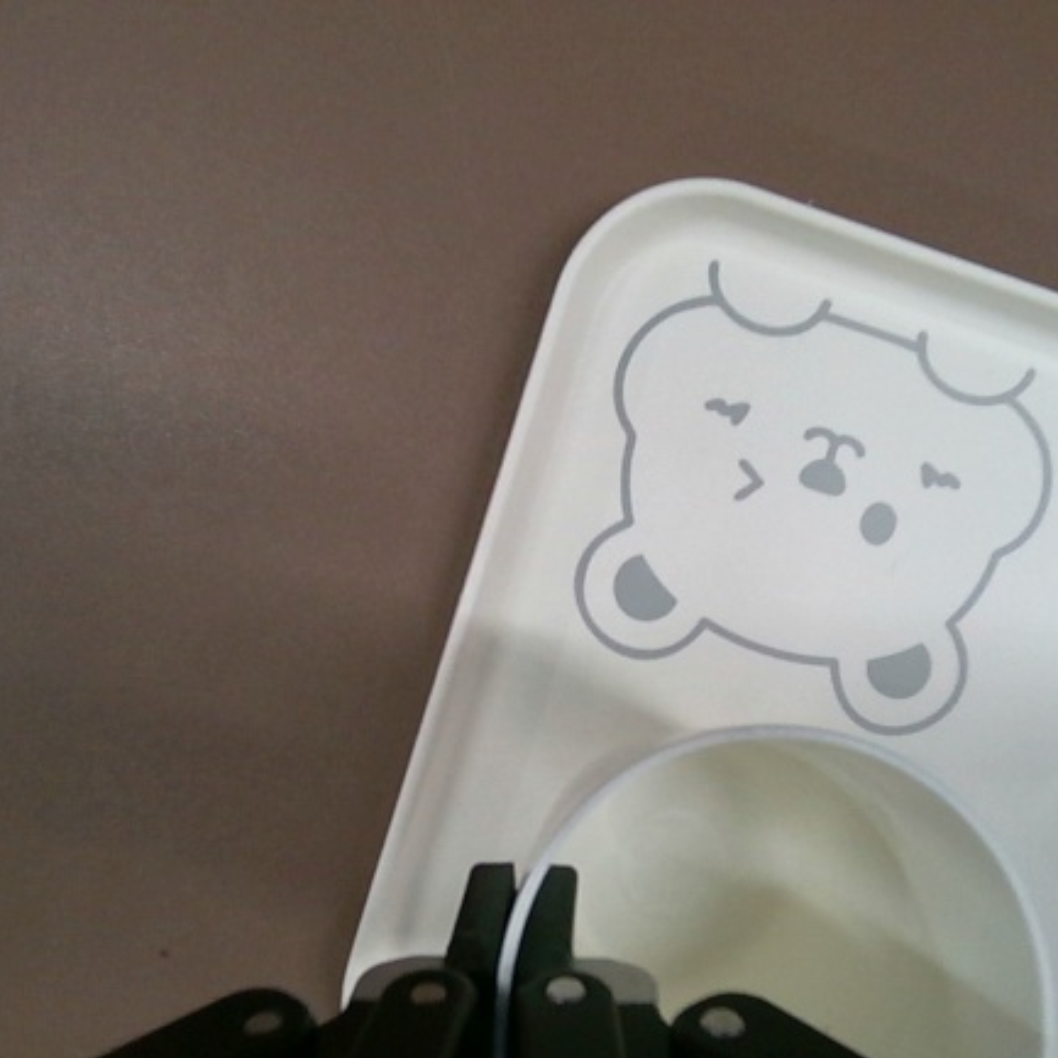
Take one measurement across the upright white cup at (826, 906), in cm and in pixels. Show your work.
Real size ≈ 9.5 cm
Edges: (578, 818), (1043, 984)
Size in pixels = sqrt((1043 - 578)^2 + (984 - 818)^2) = 494 px
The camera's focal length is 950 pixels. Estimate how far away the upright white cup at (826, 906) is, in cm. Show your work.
Distance = focal length * real size / size in pixels = 950 * 9.5 / 494 = 18.3 cm
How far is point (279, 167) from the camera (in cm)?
21.1
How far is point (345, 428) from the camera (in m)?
0.21
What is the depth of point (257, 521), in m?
0.22
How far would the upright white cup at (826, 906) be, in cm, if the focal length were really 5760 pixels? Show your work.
Distance = focal length * real size / size in pixels = 5760 * 9.5 / 494 = 110.8 cm
